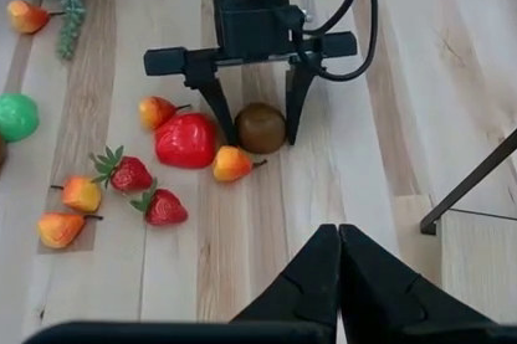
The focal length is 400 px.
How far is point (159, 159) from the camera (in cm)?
37.4
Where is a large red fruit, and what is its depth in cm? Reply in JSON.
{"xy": [187, 140], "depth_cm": 36.6}
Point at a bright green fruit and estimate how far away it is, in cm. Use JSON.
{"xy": [13, 114], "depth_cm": 37.0}
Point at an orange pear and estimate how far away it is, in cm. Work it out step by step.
Pixel: (230, 164)
Edge pixels: (239, 147), (239, 179)
Apparent size = 179 − 147 = 32 px
Physical size ≈ 2.9 cm
Distance from the camera = focal length × physical size / apparent size = 400 × 2.9 / 32 = 36.2 cm
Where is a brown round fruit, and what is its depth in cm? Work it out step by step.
Pixel: (260, 127)
Edge pixels: (258, 101), (262, 154)
Apparent size = √((262 − 258)² + (154 − 101)²) = 53 px
Physical size ≈ 4.9 cm
Distance from the camera = focal length × physical size / apparent size = 400 × 4.9 / 53 = 37.0 cm
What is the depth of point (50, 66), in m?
0.417
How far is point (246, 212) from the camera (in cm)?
36.3
